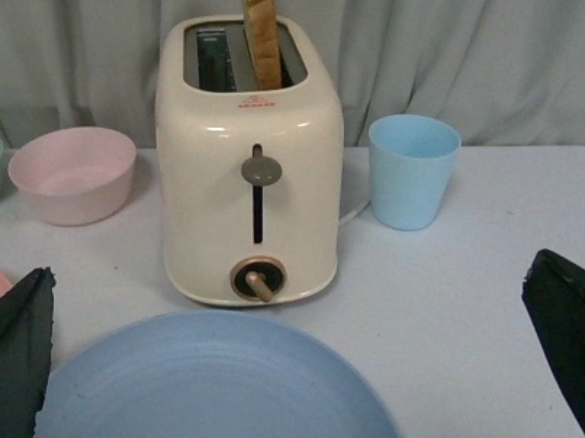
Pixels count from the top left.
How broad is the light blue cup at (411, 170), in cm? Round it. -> 7 cm
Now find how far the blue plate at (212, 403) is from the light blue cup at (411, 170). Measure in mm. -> 238 mm
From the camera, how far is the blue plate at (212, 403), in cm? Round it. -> 36 cm
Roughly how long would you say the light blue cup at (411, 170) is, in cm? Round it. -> 10 cm
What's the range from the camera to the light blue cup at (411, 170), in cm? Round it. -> 47 cm
